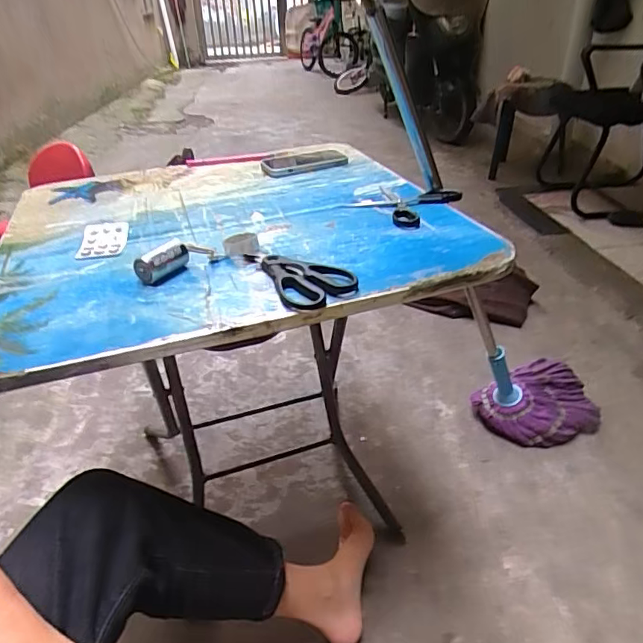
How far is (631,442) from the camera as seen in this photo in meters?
1.094

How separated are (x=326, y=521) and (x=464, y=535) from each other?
0.811 feet

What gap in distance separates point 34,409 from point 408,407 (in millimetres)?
895

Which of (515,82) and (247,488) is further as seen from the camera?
(515,82)

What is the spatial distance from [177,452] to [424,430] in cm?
53.9

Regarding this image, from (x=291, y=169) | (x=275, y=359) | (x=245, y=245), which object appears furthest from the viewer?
(x=275, y=359)

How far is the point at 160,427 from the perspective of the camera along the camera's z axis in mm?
1160

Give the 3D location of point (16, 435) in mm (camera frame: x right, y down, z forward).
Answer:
(-690, 257, 1165)

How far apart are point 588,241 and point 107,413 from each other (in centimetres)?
169.4

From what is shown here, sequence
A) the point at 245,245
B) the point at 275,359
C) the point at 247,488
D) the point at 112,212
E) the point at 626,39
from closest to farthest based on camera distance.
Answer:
the point at 245,245 < the point at 112,212 < the point at 247,488 < the point at 275,359 < the point at 626,39

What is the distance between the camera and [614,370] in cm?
128.3

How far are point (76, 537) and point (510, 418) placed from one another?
0.866 metres

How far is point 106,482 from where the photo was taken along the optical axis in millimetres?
568

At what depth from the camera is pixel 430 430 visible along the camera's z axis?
1.132 metres

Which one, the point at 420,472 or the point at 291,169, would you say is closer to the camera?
the point at 291,169

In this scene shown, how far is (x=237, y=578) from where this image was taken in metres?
0.620

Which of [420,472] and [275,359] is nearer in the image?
[420,472]

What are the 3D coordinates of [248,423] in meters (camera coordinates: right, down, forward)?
(-0.171, 0.237, 1.199)

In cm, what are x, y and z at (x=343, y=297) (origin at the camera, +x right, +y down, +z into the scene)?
(2.3, -2.5, 53.0)

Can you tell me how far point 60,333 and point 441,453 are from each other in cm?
80.3

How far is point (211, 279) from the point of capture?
577 mm

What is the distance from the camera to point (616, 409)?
1.182 meters

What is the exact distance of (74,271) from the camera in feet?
1.978
